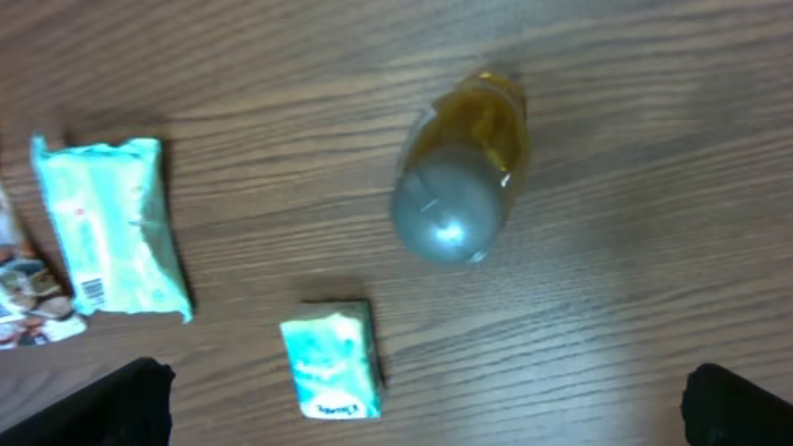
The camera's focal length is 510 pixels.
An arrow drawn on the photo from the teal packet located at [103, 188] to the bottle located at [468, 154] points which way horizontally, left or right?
right

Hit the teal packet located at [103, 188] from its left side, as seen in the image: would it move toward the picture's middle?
yes

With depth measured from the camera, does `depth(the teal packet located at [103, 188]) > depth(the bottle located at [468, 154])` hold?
yes

